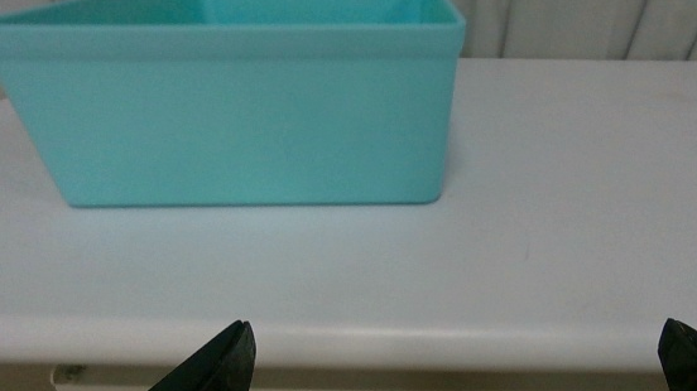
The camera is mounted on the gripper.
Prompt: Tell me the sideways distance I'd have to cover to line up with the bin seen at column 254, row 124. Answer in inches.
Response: 3.7 inches left

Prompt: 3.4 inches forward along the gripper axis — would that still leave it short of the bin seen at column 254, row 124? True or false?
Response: true

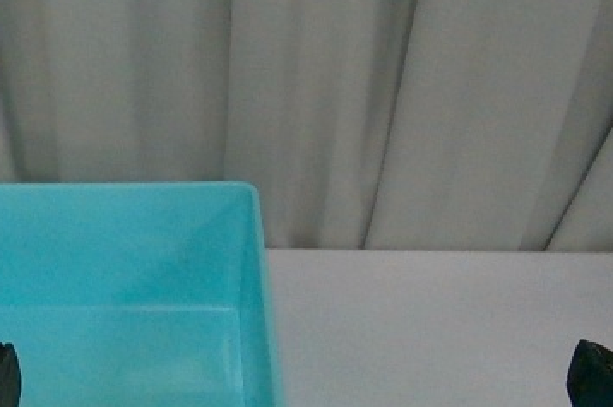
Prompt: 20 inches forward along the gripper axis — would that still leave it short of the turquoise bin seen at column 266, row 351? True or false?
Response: false

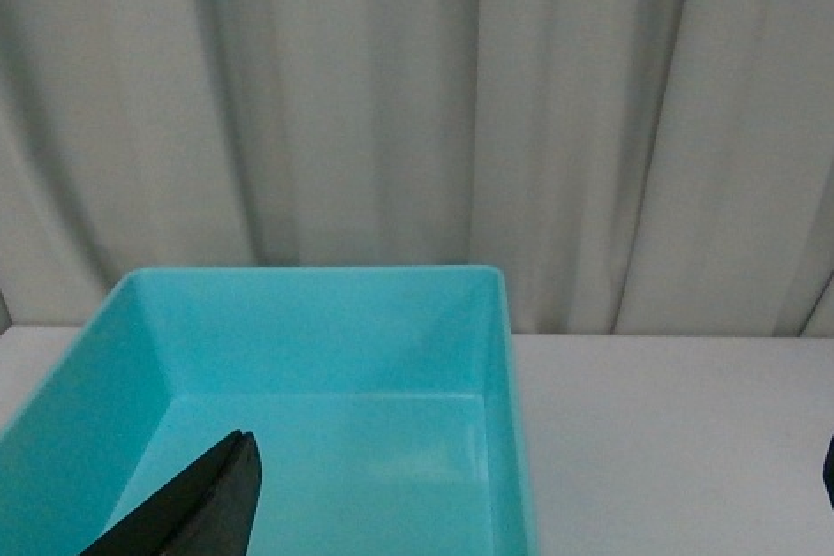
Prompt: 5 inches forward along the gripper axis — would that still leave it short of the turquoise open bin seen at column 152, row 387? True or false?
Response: true

